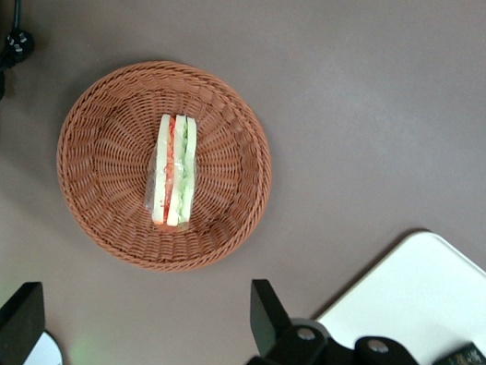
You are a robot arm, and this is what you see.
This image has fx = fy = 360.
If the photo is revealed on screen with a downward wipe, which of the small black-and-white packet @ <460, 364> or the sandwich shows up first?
the sandwich
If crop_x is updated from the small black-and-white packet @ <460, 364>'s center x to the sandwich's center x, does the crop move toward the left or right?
left
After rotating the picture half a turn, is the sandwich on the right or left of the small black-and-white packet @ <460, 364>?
right
